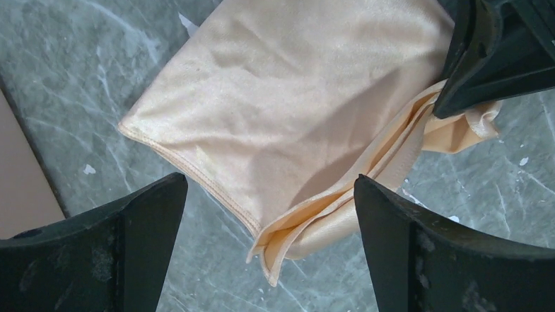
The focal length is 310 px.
What's the depth of the cloth located at (284,107) in this frame? -> 10.1 inches
Which side of the fingers is the cloth located at (284,107) on, and how far over? -> right: 0.3 inches
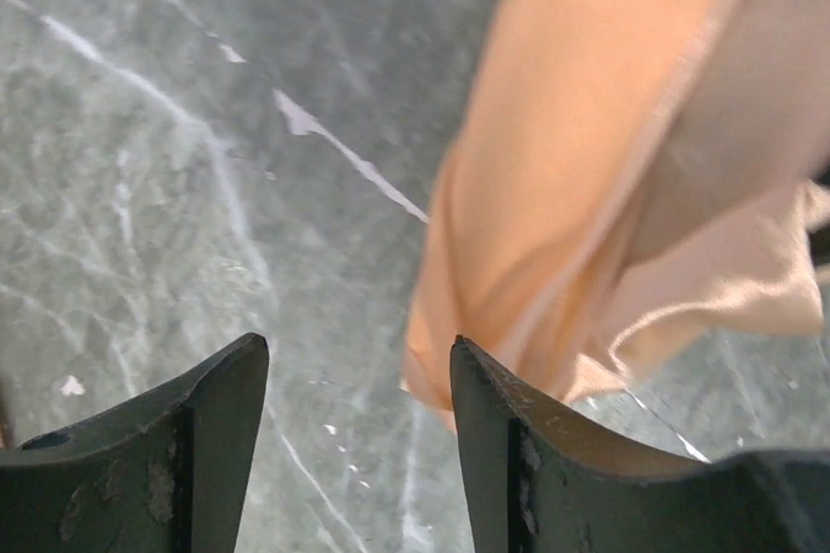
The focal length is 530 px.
What's the depth of the peach-tan satin napkin located at (670,100) in this frame? -> 7.1 inches
Which side of the fingers is the peach-tan satin napkin located at (670,100) on, and how far over? -> right: 4.2 inches
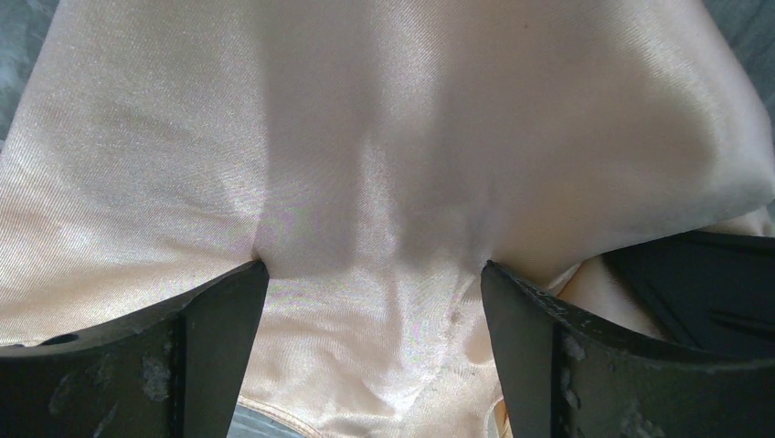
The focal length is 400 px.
What's the depth of the cloth located at (372,141) in this frame? -> 4.6 inches
